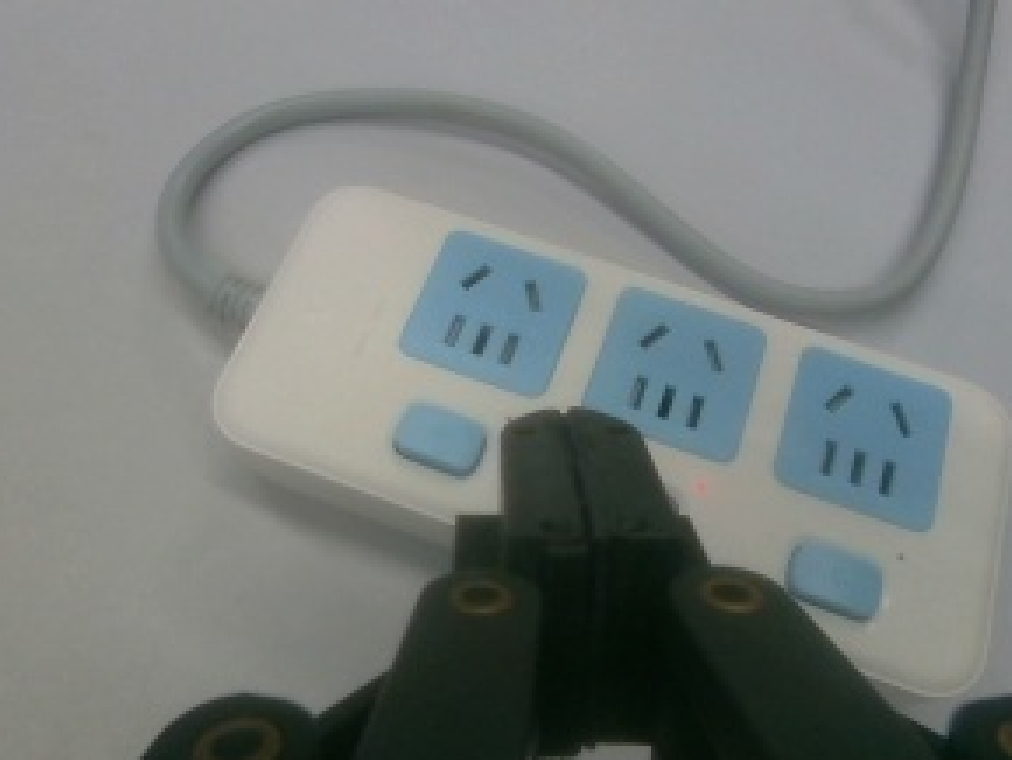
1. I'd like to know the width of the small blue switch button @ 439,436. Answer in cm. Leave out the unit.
1.7
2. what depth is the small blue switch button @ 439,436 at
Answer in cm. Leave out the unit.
15.7
